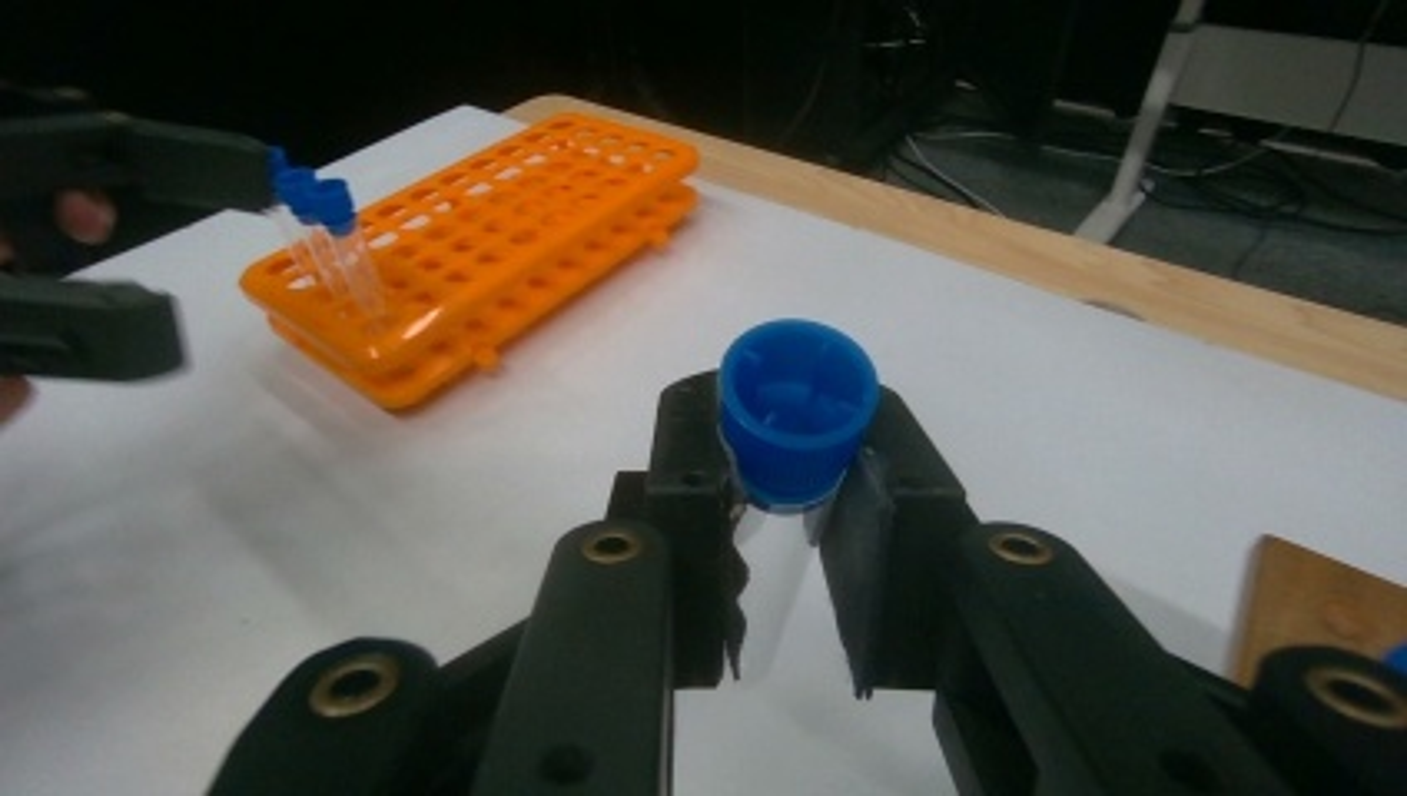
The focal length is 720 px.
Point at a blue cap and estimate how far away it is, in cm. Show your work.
Location: (798, 383)
Edge pixels: (799, 320), (799, 509)
Apparent size = 509 - 320 = 189 px
Physical size ≈ 2.3 cm
Distance = focal length × physical size / apparent size = 720 × 2.3 / 189 = 8.8 cm
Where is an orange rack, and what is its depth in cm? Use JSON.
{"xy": [506, 233], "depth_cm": 38.3}
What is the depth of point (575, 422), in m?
0.343
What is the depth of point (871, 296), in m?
0.400
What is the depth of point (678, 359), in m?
0.372
